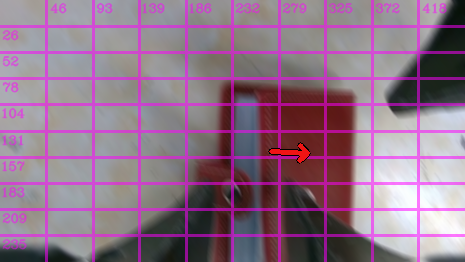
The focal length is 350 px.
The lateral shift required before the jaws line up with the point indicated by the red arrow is 2.8 centimeters right.
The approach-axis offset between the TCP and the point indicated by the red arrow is 2.2 centimeters.
